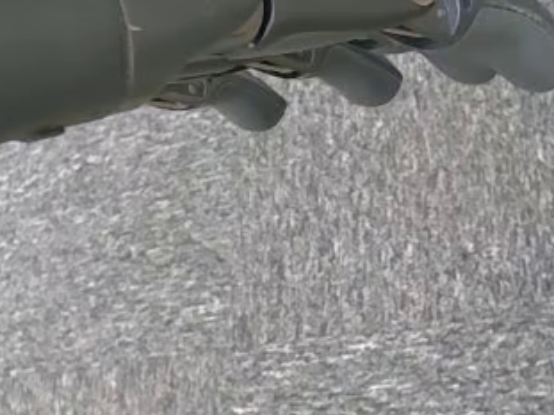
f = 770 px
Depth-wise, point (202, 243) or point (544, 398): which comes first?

point (544, 398)

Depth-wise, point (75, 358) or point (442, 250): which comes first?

point (442, 250)

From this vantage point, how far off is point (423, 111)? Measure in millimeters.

804

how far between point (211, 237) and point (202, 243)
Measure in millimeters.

14

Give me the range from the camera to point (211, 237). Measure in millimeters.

895

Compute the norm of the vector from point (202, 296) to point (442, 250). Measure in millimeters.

285

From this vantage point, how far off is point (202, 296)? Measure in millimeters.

868

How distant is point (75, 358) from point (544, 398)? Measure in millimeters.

555

